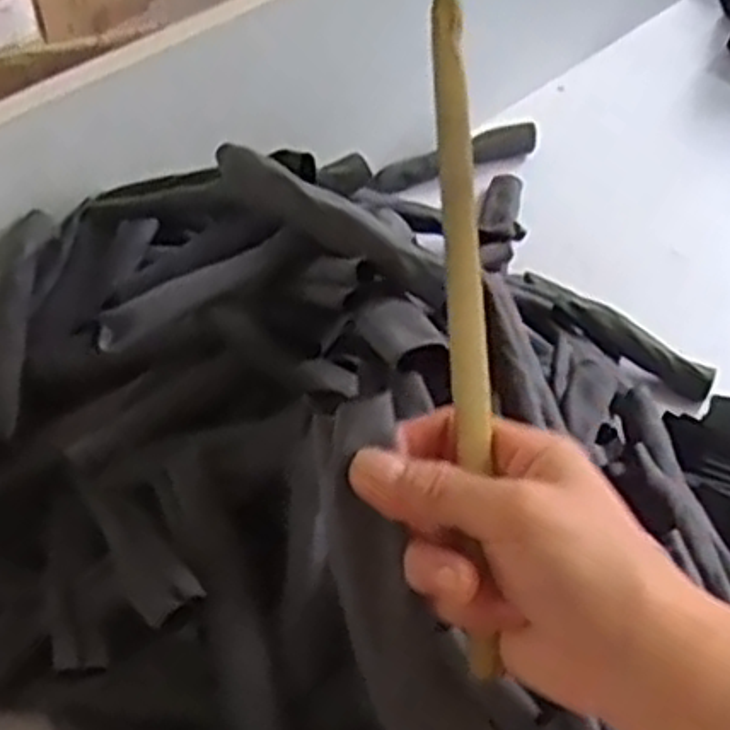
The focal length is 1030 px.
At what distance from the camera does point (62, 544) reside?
68.2 centimetres

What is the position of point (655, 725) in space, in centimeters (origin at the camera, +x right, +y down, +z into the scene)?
(9.6, 11.9, 33.2)

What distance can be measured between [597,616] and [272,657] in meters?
0.35

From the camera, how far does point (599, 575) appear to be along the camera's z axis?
32.2 centimetres

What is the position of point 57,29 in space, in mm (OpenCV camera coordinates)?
(-704, -769, 2466)

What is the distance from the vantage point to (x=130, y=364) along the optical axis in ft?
2.25

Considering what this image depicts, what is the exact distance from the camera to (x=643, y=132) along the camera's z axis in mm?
1105

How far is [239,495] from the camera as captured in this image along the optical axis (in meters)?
0.62

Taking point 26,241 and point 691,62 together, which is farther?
point 691,62

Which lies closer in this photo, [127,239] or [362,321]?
[362,321]

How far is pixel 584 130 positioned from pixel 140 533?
2.288 feet

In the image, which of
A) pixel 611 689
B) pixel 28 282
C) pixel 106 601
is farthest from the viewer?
pixel 28 282

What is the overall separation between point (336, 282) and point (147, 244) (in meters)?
0.27

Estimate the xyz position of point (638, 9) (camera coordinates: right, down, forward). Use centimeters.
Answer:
(38.4, -49.8, 144.0)

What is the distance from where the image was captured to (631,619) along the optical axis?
1.040 feet

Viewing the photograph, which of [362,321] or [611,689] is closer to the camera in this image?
[611,689]

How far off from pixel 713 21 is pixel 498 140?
0.40 m

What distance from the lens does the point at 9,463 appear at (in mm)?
677

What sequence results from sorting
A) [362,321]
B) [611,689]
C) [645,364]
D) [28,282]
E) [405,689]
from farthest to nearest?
[645,364] > [28,282] > [362,321] > [405,689] > [611,689]

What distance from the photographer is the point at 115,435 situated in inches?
25.35

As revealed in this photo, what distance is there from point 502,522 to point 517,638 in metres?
0.04

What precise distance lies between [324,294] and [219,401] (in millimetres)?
97

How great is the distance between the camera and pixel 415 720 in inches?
14.41
